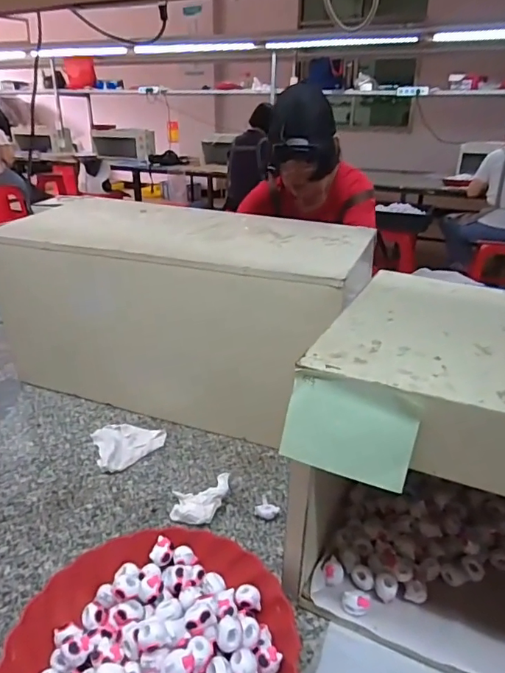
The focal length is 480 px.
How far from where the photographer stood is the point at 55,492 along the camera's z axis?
64.3 centimetres

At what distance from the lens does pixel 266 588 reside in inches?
18.48

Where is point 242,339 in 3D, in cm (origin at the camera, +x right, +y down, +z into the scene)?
(-1.6, 0.5, 77.8)

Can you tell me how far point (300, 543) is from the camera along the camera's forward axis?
17.75 inches

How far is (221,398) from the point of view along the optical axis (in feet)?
2.62

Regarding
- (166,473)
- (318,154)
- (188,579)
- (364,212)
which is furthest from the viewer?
(364,212)

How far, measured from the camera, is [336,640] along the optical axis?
45.6 cm

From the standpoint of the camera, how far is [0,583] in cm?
51.6

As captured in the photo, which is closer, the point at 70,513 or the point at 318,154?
the point at 70,513

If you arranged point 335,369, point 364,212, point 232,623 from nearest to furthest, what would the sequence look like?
point 335,369
point 232,623
point 364,212

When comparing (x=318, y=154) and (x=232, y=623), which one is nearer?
(x=232, y=623)

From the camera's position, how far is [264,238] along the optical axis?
754 millimetres

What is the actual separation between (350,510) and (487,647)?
18.7 cm

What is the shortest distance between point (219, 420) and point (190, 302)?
0.669 ft

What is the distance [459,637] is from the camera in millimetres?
464

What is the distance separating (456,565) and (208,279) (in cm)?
52.8

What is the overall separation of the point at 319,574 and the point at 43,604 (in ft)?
0.89

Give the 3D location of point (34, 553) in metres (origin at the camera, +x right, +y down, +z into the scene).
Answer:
(-0.256, 0.254, 0.553)

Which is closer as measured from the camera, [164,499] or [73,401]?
[164,499]

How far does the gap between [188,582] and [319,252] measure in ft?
1.48

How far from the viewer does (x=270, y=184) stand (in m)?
1.39

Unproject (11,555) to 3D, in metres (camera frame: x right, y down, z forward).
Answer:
(-0.280, 0.255, 0.549)

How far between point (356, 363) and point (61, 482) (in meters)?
0.49
